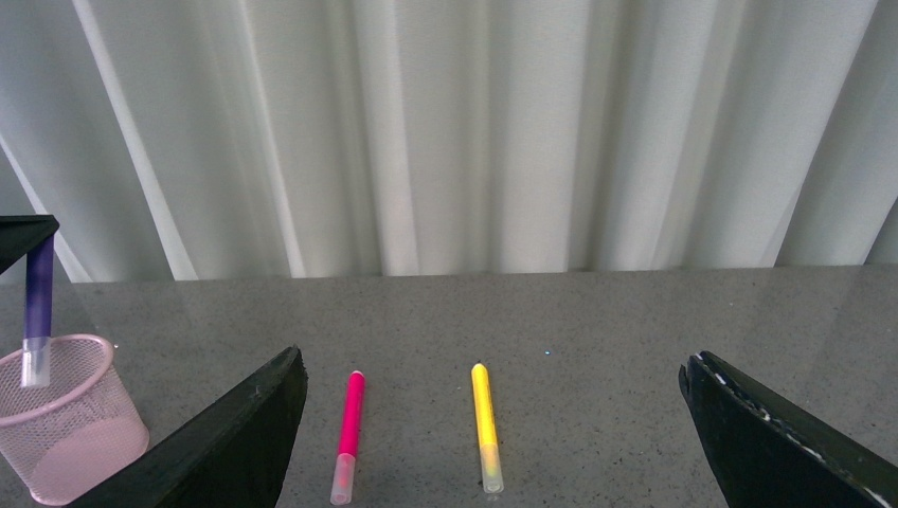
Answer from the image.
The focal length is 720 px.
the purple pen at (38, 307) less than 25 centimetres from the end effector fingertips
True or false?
False.

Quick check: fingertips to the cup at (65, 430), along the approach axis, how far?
Something like 22.5 centimetres.

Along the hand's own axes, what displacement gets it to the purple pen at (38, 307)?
It's 21.9 centimetres left, 13.7 centimetres down and 22.8 centimetres forward.

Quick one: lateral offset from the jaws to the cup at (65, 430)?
Best guess: 22.6 centimetres left.

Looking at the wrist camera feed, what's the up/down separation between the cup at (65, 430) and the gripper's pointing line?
Go 21.8 centimetres down.

